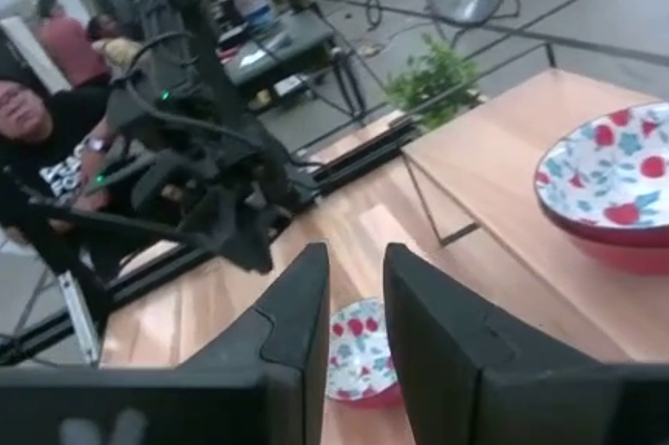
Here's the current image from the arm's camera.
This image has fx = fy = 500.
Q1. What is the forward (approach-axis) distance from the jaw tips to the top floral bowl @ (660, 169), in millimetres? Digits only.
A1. 209

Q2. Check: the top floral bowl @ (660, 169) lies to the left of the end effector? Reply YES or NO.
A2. NO

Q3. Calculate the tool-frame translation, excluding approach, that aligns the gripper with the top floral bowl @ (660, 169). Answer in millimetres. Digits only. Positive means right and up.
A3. 220, -55

